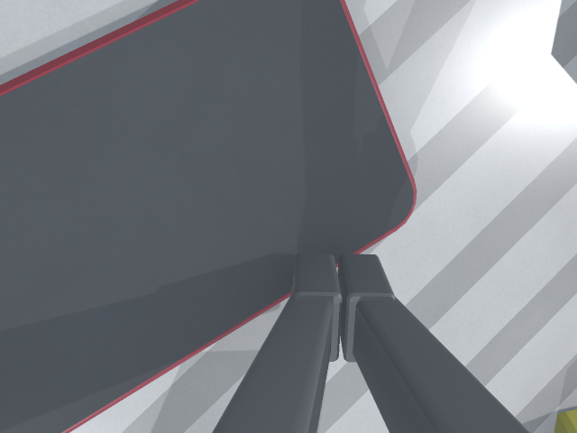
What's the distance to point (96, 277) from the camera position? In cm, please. 9.3 cm
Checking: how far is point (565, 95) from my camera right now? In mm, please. 129 mm
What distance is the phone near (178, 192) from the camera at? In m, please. 0.094 m
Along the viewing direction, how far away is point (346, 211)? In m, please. 0.107 m
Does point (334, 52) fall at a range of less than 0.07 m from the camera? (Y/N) N
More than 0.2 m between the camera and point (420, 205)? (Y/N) N
